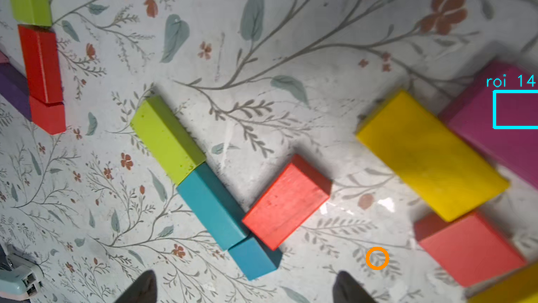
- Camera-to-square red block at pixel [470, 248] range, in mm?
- Approx. 115 millimeters.
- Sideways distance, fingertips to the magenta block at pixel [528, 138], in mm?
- Right 111 millimeters.
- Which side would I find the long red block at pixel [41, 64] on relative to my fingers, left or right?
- Left.
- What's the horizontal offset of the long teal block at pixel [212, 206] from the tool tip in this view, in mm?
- Left 27 millimeters.
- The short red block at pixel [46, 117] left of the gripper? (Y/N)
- Y.
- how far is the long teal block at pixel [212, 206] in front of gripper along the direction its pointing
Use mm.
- Approx. 78 millimeters.
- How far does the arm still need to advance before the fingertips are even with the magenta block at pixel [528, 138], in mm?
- Approx. 24 millimeters.
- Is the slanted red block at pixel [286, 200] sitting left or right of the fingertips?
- Right.
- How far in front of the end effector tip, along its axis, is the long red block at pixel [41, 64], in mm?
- Approx. 156 millimeters.
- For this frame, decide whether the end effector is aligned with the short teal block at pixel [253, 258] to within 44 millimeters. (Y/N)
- N.
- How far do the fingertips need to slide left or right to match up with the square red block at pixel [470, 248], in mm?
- Right 107 millimeters.
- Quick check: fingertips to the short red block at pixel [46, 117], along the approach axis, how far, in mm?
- Approx. 157 millimeters.
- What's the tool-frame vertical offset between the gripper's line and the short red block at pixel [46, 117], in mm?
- Up 8 millimeters.
